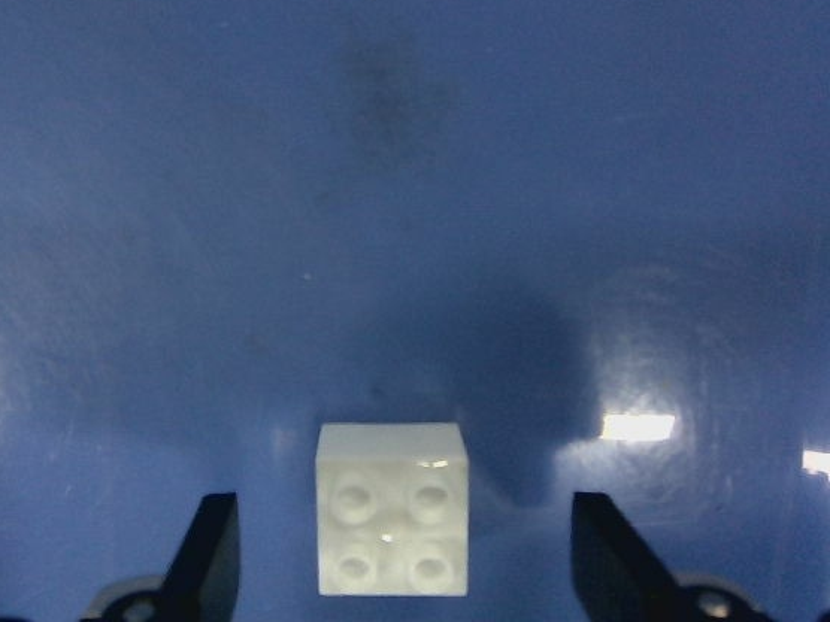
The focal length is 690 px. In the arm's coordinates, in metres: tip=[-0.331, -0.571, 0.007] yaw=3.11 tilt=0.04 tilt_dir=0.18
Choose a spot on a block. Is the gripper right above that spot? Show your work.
Block: at (393, 510)
Going straight down, the gripper lands at: (409, 514)
Offset right in the image ≈ -0.004 m
Offset up in the image ≈ 0.005 m
Image right, in the arm's axes = (cos(yaw), sin(yaw)) = (cos(3.11), sin(3.11)) = (-1.000, 0.032)
Image up, in the arm's axes = (-sin(yaw), cos(yaw)) = (-0.032, -1.000)
Move = offset right × image right + offset up × image up = -0.004 × (-1.000, 0.032) + 0.005 × (-0.032, -1.000) = (0.004, -0.005) m
Target = tip + move = (-0.331, -0.571) + (0.004, -0.005) = (-0.327, -0.576) m
Distance to move = √(0.004² + (-0.005)²) = 0.006 m
Lined up (within 0.02 m)? 0.006 < 0.02, so yes
